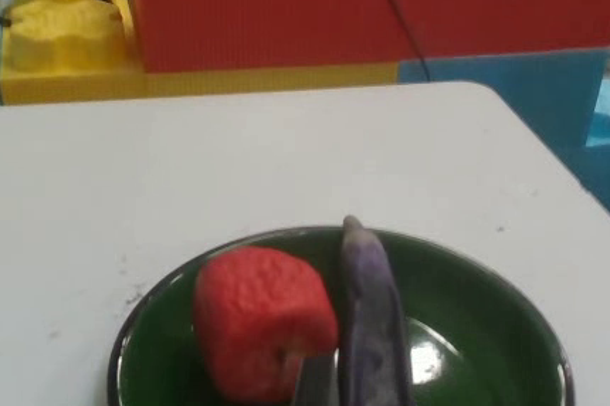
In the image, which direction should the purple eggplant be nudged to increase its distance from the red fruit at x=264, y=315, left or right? right
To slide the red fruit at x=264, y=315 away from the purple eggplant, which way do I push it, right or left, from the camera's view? left
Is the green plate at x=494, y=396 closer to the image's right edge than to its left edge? yes
